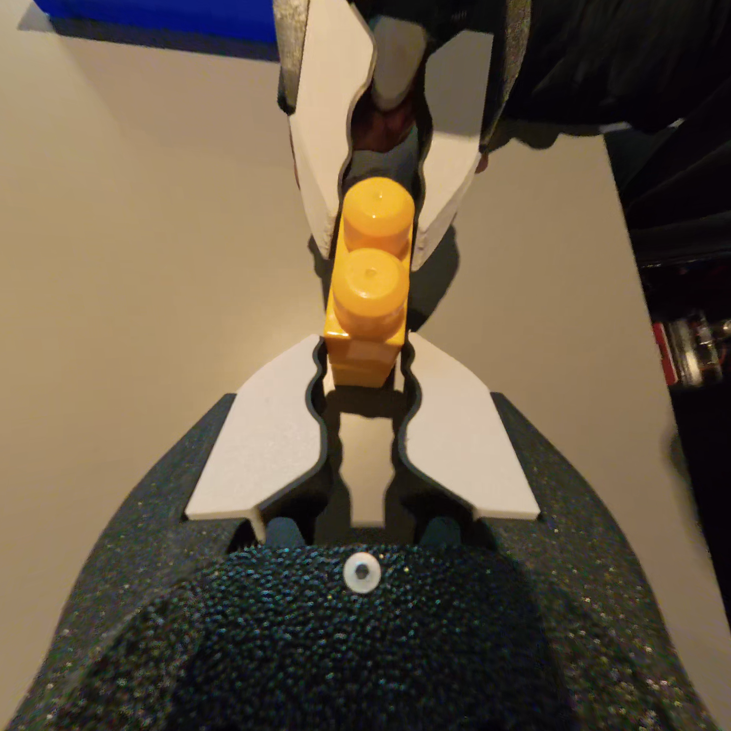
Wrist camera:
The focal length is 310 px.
The spot at <297, 369> appears at a camera distance of 10.4 cm.
The distance between the camera and the spot at <575, 122> comes out to 27.1 cm.
The vector from the spot at <575, 122> to the spot at <675, 96> has a length of 6.9 cm.
The camera sees the spot at <52, 497> at a depth of 16.8 cm.
Measured from the camera, the closer of the spot at <710, 577> and the spot at <329, 154> is the spot at <329, 154>.
Relative to the camera, the spot at <252, 180> sits at a depth of 23.7 cm.
